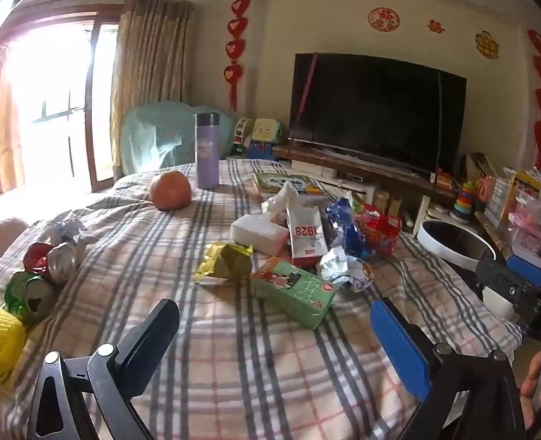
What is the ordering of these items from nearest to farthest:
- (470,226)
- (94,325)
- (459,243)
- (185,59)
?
(94,325)
(459,243)
(470,226)
(185,59)

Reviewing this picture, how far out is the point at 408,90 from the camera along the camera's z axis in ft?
3.548

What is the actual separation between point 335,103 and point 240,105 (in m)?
0.927

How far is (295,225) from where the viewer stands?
1.065 feet

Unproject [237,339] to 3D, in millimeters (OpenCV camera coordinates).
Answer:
(-33, 116, 203)

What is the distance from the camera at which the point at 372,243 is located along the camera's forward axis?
33.2 cm

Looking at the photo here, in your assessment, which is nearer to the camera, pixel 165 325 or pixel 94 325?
pixel 165 325

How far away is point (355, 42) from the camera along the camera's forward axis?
4.261 feet

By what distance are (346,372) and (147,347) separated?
0.179 metres

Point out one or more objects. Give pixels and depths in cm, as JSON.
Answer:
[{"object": "plaid cloth", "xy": [235, 352], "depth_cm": 19.0}, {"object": "green carton", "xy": [295, 288], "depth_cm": 23.3}]

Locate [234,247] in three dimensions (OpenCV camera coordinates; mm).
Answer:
(-40, 31, 255)

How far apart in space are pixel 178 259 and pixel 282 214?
7.31 inches

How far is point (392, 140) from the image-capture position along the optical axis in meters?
1.283

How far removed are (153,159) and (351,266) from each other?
1.797 meters

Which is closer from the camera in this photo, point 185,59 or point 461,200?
point 461,200

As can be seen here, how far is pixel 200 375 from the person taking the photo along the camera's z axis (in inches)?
6.42

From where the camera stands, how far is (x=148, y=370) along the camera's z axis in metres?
0.066

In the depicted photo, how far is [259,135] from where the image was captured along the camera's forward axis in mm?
1763
